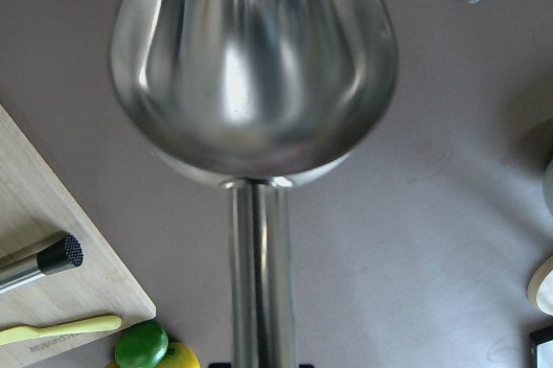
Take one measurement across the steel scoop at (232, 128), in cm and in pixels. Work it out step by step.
True size ≈ 5.9 cm
Opposite edges: (140, 128), (369, 128)
Apparent size = 369 - 140 = 229 px
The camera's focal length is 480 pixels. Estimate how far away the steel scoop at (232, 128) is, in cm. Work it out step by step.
Depth = focal length · true size / apparent size = 480 · 5.9 / 229 = 12.4 cm
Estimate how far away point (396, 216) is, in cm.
54.9
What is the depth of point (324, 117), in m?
0.117
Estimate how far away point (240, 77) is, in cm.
11.3
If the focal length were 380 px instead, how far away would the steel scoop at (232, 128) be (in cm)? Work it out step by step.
Depth = focal length · true size / apparent size = 380 · 5.9 / 229 = 9.8 cm
